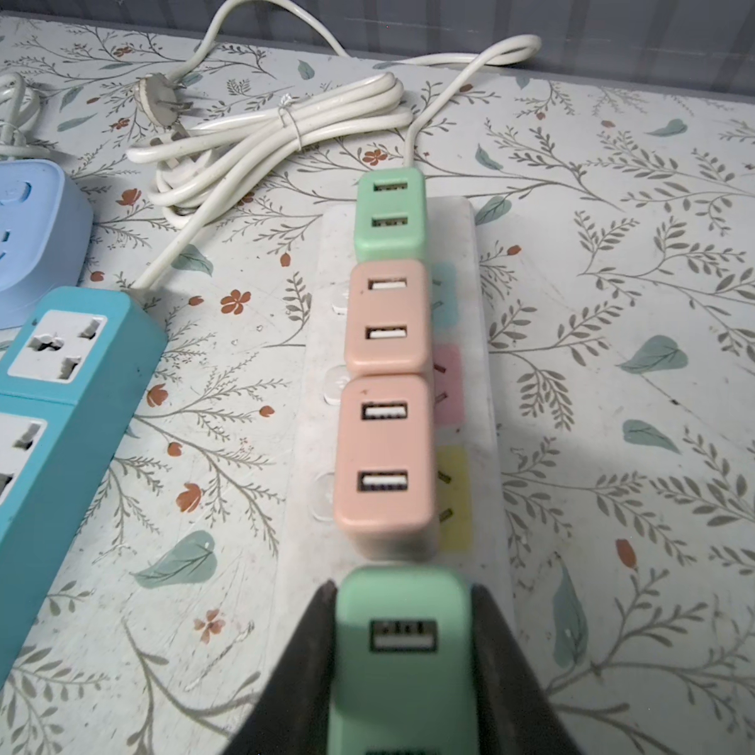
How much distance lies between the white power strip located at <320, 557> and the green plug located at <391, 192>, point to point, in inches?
4.8
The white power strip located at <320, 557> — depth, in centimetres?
14.2
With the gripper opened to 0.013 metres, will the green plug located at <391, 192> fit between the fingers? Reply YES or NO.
NO
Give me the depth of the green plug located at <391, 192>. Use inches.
6.1
